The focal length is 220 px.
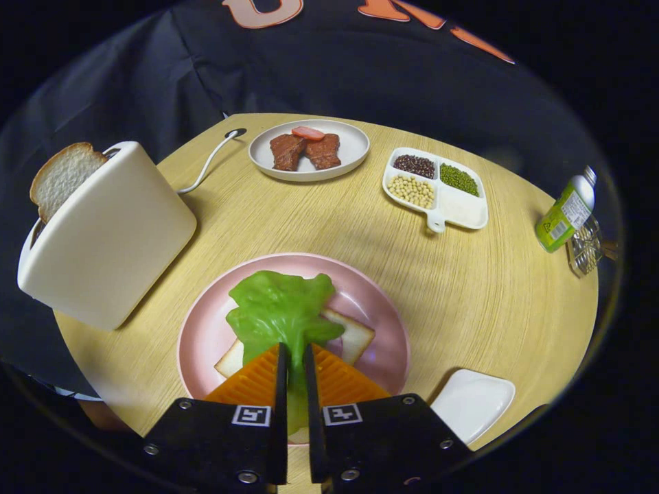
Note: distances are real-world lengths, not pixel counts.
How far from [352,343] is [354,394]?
0.300 ft

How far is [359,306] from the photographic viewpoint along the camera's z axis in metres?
0.203

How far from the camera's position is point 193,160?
1.322 ft

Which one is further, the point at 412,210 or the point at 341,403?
the point at 412,210

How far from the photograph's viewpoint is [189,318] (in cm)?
17.4

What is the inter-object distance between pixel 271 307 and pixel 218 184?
29.7 centimetres

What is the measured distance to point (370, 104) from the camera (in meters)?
0.494

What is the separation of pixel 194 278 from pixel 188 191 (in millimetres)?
208

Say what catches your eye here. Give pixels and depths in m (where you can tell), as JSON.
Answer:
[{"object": "leafy greens", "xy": [279, 309], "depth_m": 0.148}, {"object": "white empty tray", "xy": [474, 402]}, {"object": "pink plate", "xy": [380, 308], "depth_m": 0.190}, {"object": "white toaster", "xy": [106, 237], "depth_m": 0.139}, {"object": "green bottle", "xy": [565, 210]}]

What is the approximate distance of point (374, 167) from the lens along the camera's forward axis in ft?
1.106

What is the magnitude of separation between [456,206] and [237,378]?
1.023 feet

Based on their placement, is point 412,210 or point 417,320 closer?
point 417,320

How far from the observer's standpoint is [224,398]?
6.7 centimetres

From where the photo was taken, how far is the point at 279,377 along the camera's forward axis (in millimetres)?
94

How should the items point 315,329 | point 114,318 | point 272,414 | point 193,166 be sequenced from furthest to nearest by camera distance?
point 193,166 > point 114,318 > point 315,329 > point 272,414

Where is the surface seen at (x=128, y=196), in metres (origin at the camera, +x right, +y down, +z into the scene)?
(-0.190, -0.061, 0.148)

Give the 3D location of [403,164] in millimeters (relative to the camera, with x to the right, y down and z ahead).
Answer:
(122, -149, 321)

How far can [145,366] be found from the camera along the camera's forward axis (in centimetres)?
16.7
